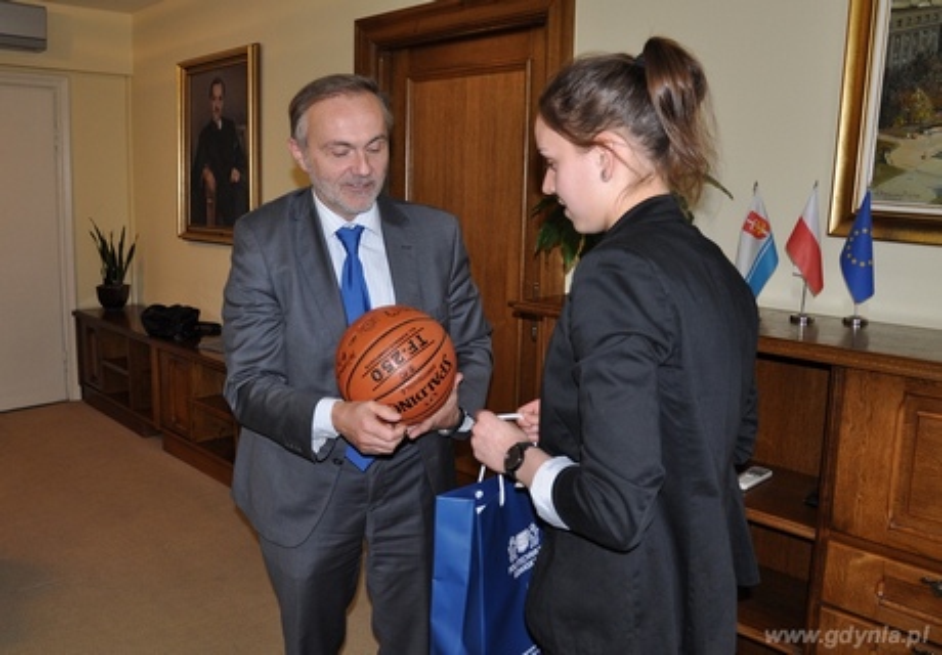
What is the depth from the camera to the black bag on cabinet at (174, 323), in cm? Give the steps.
Opposite edges: (140, 320), (199, 321)
Real size across the line of sight ≈ 33.7 cm
Size in pixels = √((199 - 140)² + (321 - 320)²) = 59 px
Focal length ≈ 810 px
Distance = focal length · real size / size in pixels = 810 · 33.7 / 59 = 462.7 cm
